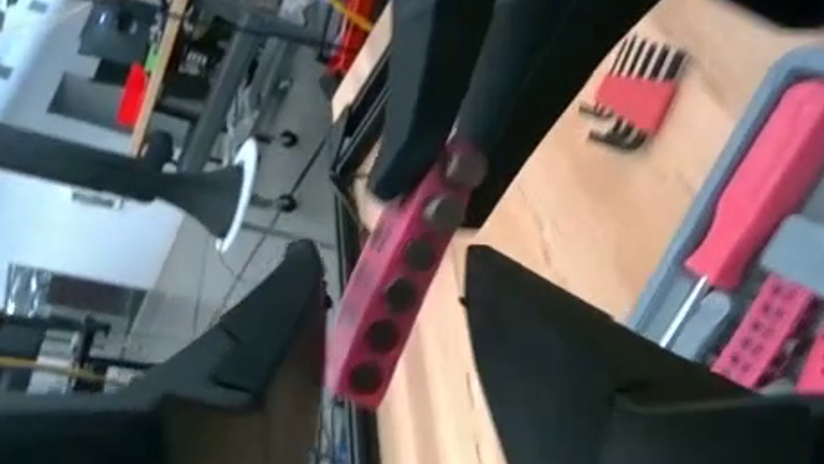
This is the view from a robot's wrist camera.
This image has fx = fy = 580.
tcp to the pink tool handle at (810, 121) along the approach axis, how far Approximately 117 mm.
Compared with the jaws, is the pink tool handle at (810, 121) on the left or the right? I'd say right.
